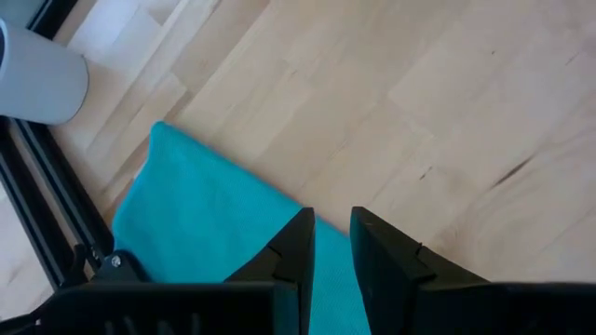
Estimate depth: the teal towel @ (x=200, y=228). around 0.263 meters
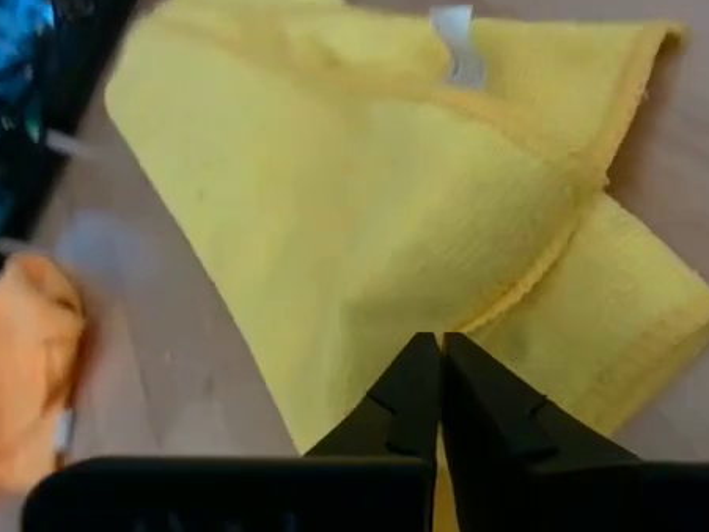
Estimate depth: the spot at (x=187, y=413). around 0.224 meters
